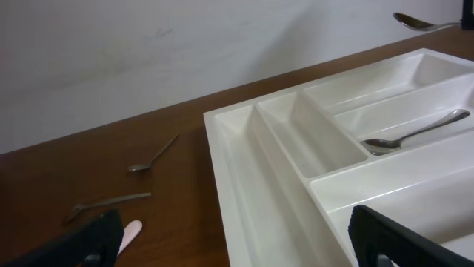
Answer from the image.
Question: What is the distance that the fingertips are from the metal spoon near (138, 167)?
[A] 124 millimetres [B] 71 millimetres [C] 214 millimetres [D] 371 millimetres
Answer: D

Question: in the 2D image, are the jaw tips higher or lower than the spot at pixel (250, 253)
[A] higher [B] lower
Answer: A

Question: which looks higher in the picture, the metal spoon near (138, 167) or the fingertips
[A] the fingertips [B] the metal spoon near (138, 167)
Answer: B

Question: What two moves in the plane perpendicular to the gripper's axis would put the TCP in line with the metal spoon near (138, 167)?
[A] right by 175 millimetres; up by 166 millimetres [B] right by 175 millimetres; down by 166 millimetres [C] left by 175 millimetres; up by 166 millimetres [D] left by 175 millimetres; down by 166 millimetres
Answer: D

